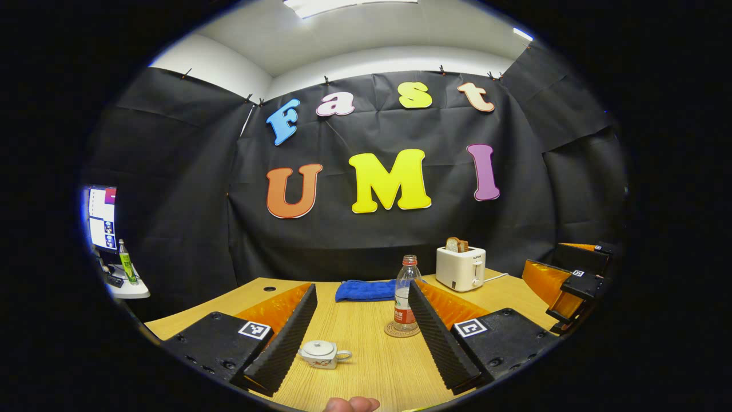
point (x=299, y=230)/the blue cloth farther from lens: point (x=299, y=230)
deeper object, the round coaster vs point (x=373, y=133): point (x=373, y=133)
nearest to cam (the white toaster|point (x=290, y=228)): white toaster
